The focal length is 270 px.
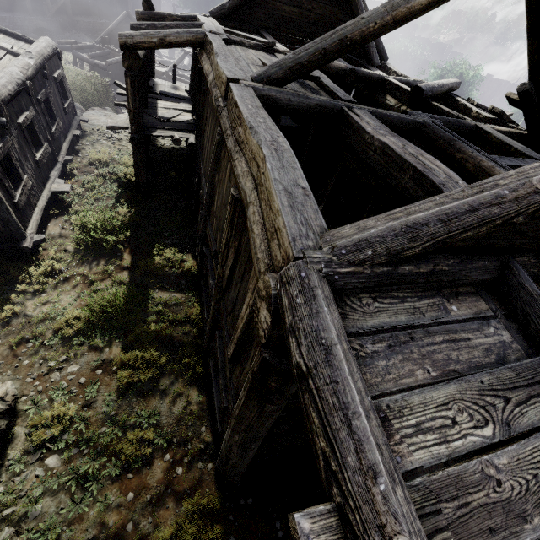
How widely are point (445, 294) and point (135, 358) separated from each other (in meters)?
6.64

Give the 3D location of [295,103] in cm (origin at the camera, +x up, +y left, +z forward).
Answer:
(318, -49, 516)

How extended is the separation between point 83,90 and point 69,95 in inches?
425

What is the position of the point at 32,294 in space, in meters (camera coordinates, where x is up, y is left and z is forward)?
(-0.66, 6.32, 7.19)

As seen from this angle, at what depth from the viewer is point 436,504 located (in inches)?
59.1

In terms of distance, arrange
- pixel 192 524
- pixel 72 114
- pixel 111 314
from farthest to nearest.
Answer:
pixel 72 114 → pixel 111 314 → pixel 192 524

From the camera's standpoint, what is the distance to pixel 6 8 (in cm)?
2986

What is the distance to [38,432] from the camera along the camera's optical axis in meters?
5.19

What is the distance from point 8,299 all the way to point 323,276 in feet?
28.6

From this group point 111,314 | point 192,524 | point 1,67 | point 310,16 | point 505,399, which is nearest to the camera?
point 505,399

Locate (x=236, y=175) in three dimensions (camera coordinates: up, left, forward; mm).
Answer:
(1295, 455, 3684)

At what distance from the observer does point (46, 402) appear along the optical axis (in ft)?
18.6

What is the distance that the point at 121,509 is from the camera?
483 cm

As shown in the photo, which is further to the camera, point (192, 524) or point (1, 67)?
point (1, 67)

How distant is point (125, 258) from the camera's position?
8672 mm

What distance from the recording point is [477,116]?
30.7 feet

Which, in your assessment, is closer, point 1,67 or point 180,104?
point 1,67

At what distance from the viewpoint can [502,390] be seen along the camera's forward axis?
195 cm

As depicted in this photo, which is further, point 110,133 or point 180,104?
point 110,133

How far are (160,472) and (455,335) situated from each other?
5.88 meters

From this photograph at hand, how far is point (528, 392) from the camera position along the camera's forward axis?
77.7 inches

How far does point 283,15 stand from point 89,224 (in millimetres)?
11699

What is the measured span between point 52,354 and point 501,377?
8086 millimetres
